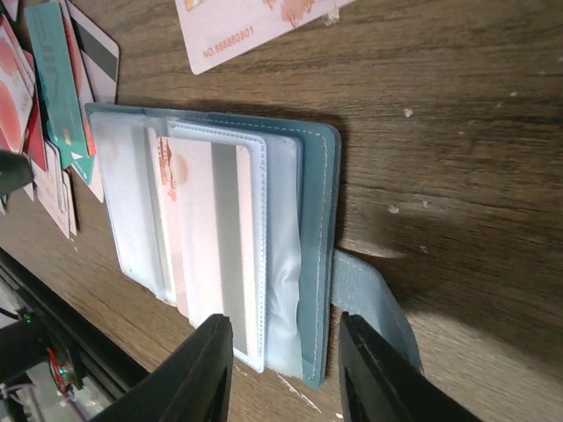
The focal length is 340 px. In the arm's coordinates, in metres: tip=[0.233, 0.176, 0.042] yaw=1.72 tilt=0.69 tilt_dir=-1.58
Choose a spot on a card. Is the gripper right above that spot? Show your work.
Card: pixel (220, 30)
Going straight down, the gripper lands at: (337, 292)
Error right in the picture: about -0.053 m
Error up in the picture: about 0.085 m
Picture right, in the arm's axes = (cos(yaw), sin(yaw)) = (cos(1.72), sin(1.72)) = (-0.149, 0.989)
Picture up, in the arm's axes = (-sin(yaw), cos(yaw)) = (-0.989, -0.149)
Move = error right * picture right + error up * picture up = -0.053 * (-0.149, 0.989) + 0.085 * (-0.989, -0.149) = (-0.076, -0.065) m
Goal = tip + move = (0.233, 0.176) + (-0.076, -0.065) = (0.157, 0.111) m
Distance to move = sqrt((-0.076)^2 + (-0.065)^2) = 0.100 m
Lined up (within 0.02 m)? 0.100 >= 0.02, so no
